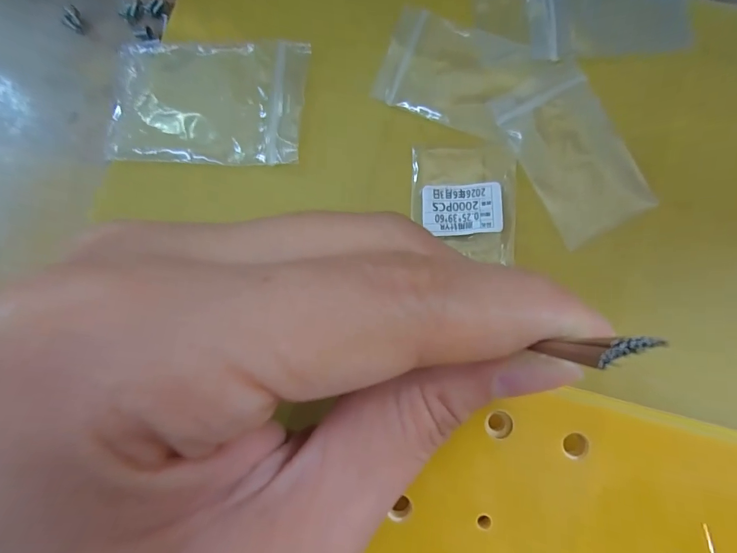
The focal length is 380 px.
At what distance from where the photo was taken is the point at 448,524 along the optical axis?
85 mm

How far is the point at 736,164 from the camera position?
142 millimetres

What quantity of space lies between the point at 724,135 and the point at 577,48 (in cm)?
6.5

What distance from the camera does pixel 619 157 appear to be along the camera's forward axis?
145 mm

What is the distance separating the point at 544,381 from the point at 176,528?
0.059m

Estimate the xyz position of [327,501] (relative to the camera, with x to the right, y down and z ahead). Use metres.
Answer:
(-0.006, 0.035, 0.059)

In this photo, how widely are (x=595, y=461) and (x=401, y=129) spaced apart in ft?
0.426

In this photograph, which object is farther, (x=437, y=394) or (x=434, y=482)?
(x=434, y=482)

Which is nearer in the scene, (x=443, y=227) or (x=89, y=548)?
(x=89, y=548)

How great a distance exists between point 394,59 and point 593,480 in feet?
0.515

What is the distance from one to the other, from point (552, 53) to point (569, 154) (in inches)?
1.60

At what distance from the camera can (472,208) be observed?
0.147 m

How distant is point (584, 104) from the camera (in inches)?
5.74

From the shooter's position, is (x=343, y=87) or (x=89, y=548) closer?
(x=89, y=548)

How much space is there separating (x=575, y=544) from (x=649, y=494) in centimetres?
2.0

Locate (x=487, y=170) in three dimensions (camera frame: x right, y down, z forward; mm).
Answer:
(46, -41, 147)

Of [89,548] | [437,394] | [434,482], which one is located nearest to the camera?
[89,548]

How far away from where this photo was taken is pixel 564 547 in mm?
82

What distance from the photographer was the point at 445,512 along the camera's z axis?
85 mm

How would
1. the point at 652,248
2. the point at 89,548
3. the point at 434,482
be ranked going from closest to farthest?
the point at 89,548, the point at 434,482, the point at 652,248

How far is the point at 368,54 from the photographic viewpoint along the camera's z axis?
6.37 inches

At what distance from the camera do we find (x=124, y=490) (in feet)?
0.136

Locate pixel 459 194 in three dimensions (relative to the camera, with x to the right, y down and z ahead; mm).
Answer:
(36, -32, 149)
